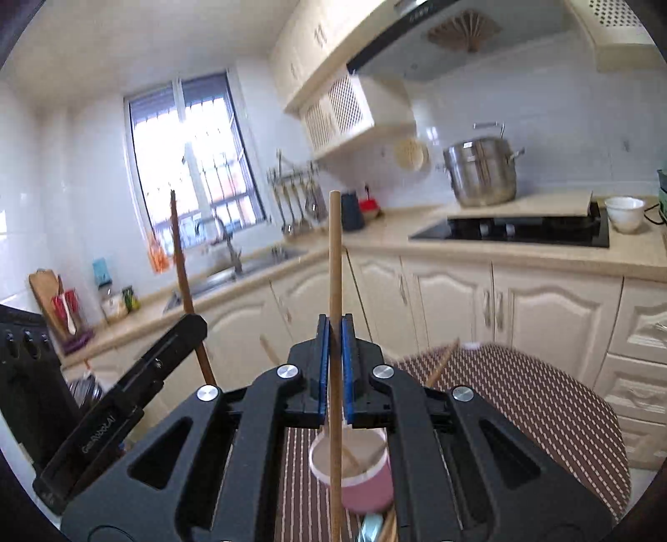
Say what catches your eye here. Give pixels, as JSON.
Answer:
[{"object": "pink cup", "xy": [366, 488]}, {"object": "lighter chopstick", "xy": [334, 258]}]

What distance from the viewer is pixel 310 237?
5.877 ft

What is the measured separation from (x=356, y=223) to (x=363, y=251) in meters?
0.360

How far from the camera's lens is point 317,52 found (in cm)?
106.9

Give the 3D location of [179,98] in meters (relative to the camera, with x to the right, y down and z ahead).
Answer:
(-1.150, -1.179, 1.364)

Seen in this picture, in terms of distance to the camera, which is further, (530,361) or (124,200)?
(124,200)

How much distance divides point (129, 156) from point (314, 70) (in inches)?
53.27

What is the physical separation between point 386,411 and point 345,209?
1.467 metres

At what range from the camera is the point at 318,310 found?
129.2cm

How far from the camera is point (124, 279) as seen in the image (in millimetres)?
1220

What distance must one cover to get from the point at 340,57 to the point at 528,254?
125.9 cm

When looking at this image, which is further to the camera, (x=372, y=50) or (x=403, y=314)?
(x=403, y=314)

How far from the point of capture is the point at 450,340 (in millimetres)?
890

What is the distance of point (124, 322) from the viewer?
1001mm

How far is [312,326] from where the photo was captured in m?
1.281

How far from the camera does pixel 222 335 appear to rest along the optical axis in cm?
106.0

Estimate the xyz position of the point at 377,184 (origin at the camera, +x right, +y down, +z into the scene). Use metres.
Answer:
(0.300, -0.528, 1.787)
